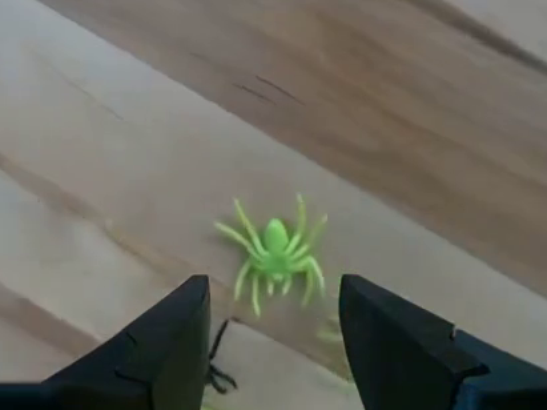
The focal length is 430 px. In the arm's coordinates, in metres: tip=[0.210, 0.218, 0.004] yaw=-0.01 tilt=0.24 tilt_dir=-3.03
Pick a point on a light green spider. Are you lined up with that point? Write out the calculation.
Light green spider: pixel (280, 258)
Going straight down, the gripper lands at: (288, 268)
Offset right in the picture ≈ -0.003 m
Offset up in the picture ≈ 0.002 m
Picture right, in the arm's axes = (cos(yaw), sin(yaw)) = (cos(-0.01), sin(-0.01)) = (1.000, -0.010)
Picture up, in the arm's axes = (-sin(yaw), cos(yaw)) = (0.010, 1.000)
Move = offset right · picture right + offset up · picture up = -0.003 · (1.000, -0.010) + 0.002 · (0.010, 1.000) = (-0.003, 0.002) m
New position = tip + move = (0.210, 0.218) + (-0.003, 0.002) = (0.207, 0.220) m
Distance to move = √((-0.003)² + 0.002²) = 0.004 m
Lined up (within 0.02 m)? 0.004 < 0.02, so yes
